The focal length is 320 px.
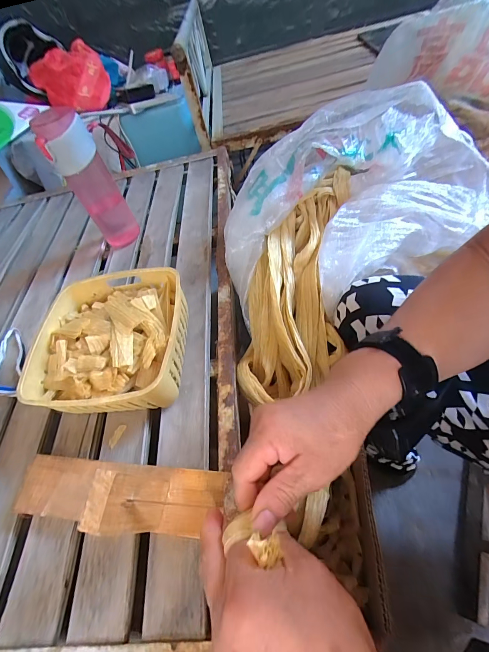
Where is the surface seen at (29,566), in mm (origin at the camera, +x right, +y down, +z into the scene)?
(-222, 249, 331)

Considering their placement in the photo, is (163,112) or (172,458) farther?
(163,112)

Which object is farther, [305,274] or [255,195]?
[255,195]

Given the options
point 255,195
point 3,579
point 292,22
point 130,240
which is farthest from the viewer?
point 292,22

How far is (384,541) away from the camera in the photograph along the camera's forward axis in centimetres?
58.2

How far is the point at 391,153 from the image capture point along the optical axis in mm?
431

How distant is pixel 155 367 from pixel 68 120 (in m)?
0.381

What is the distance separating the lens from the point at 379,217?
43.2 centimetres

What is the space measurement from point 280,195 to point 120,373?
1.086 feet

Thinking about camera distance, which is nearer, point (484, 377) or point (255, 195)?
point (484, 377)

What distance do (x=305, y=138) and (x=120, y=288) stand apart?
35.8cm

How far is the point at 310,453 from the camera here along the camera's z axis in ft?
0.711

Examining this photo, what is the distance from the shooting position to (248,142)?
90.8 centimetres

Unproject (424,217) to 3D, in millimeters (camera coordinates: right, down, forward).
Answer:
(242, -146, 430)

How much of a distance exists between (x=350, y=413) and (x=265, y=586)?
0.385 feet

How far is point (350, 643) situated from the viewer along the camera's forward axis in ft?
0.506

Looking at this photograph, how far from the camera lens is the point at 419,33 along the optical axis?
542 millimetres

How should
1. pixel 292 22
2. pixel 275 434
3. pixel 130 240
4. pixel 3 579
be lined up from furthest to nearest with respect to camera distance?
pixel 292 22 > pixel 130 240 > pixel 3 579 > pixel 275 434

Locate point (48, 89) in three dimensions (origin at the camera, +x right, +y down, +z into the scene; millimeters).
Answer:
(-637, -772, 1042)

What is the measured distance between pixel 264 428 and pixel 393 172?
16.31 inches

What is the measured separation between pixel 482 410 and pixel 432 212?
26.1 cm

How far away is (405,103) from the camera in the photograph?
1.544 ft

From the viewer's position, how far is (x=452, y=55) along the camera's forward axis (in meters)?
0.524
